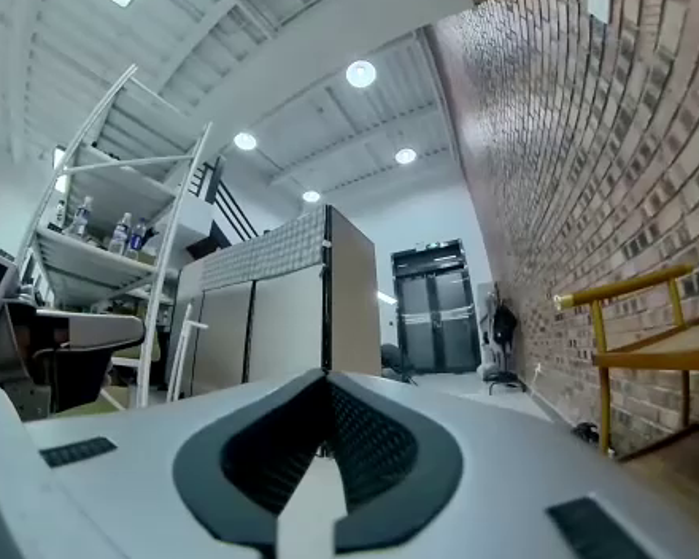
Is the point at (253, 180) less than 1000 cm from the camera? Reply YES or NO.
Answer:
YES
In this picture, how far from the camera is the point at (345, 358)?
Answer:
around 165 cm
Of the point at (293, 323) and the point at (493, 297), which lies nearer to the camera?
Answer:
the point at (293, 323)
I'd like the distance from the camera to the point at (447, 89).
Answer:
around 333 cm
